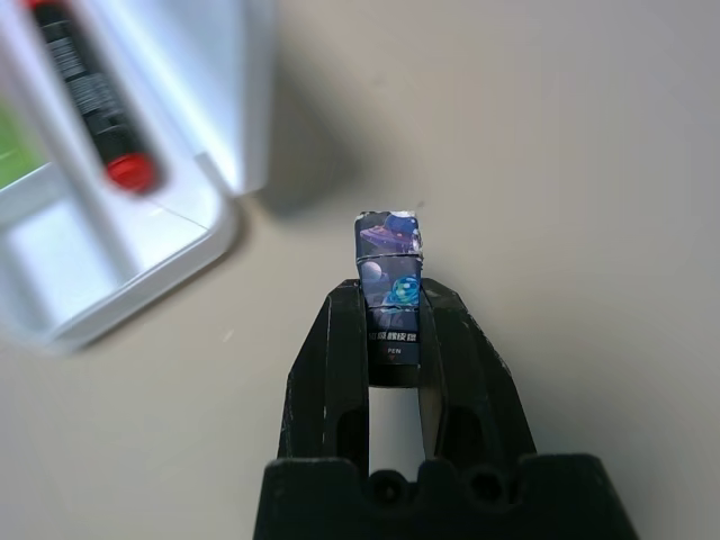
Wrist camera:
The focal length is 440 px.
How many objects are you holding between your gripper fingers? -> You are holding one object between your fingers.
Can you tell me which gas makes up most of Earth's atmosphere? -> Nitrogen
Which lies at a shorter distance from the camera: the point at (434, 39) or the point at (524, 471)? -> The point at (524, 471) is closer.
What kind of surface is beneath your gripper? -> It is a plain, smooth, light beige-grey surface.
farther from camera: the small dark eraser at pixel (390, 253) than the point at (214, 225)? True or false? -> false
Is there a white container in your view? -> Yes, at the upper left.
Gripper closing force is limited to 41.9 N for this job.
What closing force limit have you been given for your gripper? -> 41.9 N
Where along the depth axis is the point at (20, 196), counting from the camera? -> Depth: 0.176 m.
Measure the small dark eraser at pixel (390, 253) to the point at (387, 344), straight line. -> My estimate is 0.025 m.
